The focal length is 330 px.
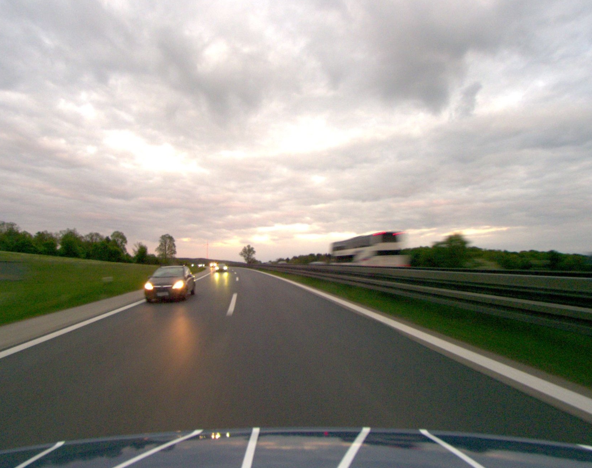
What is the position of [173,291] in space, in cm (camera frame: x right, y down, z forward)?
(-493, 227, 1235)

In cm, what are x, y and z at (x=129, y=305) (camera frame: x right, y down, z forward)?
(-703, 295, 1273)

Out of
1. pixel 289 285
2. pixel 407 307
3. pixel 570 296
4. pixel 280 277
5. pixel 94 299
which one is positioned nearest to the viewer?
pixel 570 296

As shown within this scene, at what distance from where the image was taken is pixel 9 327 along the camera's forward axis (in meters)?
8.02

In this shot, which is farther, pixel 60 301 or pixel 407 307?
pixel 60 301

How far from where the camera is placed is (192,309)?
11.1 metres

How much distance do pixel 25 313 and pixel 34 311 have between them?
41cm

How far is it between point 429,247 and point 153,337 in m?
39.1

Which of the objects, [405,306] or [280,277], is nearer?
[405,306]

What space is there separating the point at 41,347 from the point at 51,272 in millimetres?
37451

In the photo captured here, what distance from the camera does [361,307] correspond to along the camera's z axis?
35.4ft

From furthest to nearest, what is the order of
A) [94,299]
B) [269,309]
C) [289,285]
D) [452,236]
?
[452,236], [289,285], [94,299], [269,309]

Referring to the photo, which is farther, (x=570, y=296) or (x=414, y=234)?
(x=414, y=234)

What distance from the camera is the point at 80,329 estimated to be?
7.83 metres

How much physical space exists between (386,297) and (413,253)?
17.2 meters

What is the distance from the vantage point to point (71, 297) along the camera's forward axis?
12.2 m

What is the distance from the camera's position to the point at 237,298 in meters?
14.2

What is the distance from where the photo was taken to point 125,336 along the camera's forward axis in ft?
23.0

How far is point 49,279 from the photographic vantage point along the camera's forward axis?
85.0 ft

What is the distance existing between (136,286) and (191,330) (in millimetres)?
14114

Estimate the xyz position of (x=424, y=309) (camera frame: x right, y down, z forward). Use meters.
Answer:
(3.49, 2.13, 9.41)

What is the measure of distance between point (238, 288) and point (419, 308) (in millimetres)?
12357

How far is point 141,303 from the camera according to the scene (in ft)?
42.6
